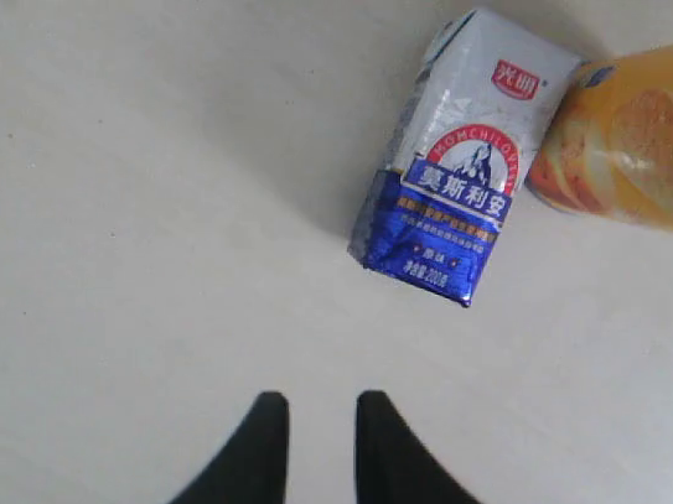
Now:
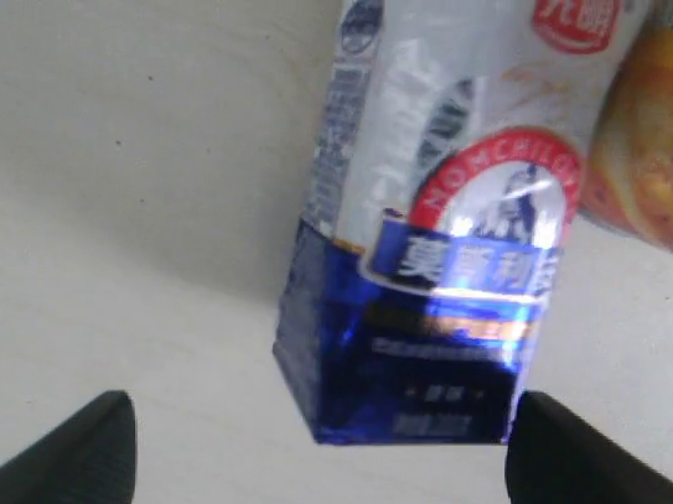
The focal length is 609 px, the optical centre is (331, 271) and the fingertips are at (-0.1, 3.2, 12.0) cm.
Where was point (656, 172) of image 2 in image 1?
[572, 153]
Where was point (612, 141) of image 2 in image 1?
[553, 142]
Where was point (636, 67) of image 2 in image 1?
[566, 105]
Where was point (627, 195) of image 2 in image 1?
[559, 170]
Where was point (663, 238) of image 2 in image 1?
[578, 195]
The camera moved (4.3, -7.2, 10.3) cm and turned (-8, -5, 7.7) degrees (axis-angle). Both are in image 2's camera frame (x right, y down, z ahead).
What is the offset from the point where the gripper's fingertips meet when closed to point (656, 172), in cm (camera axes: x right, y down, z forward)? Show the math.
Same point in image 1: (572, 153)
Lens distortion: small
With the camera's turn undone = (572, 153) rotated by (8, 5, -7.7) degrees = (622, 17)
Disparity in y = 17 − 172 = -155 px
Pixels from centre = 17 − 271 = -254 px
Depth = (focal length × move down − pixels from centre × move ahead) ÷ disparity = (609 × (-7.2) − (-254) × 10.3) ÷ (-155) = (-4384.8 − (-2616.2)) ÷ (-155) = -1768.6 ÷ (-155) = 11.4 cm
Right of the camera = (x − centre x) × depth ÷ focal length = (656 − 331) × 11.4 ÷ 609 = 6.1 cm
Down from the camera = (y − centre y) × depth ÷ focal length = (172 − 271) × 11.4 ÷ 609 = -1.9 cm
Offset = (right, down, depth) − fingertips = (6.1, -1.9, 11.4) − (-0.1, 3.2, 12.0) = (6.2, -5.1, -0.6) cm
Between the fingers? no
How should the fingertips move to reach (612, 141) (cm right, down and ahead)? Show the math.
Same point in image 1: (553, 142)
Lens distortion: small
With the camera's turn undone = (553, 142) rotated by (8, 5, -7.7) degrees = (600, 8)
Disparity in y = 8 − 141 = -133 px
Pixels from centre = 8 − 271 = -263 px
Depth = (focal length × move down − pixels from centre × move ahead) ÷ disparity = (609 × (-7.2) − (-263) × 10.3) ÷ (-133) = (-4384.8 − (-2708.9)) ÷ (-133) = -1675.9 ÷ (-133) = 12.6 cm
Right of the camera = (x − centre x) × depth ÷ focal length = (612 − 331) × 12.6 ÷ 609 = 5.8 cm
Down from the camera = (y − centre y) × depth ÷ focal length = (141 − 271) × 12.6 ÷ 609 = -2.7 cm
Offset = (right, down, depth) − fingertips = (5.8, -2.7, 12.6) − (-0.1, 3.2, 12.0) = (5.9, -5.9, 0.6) cm
Between the fingers? no
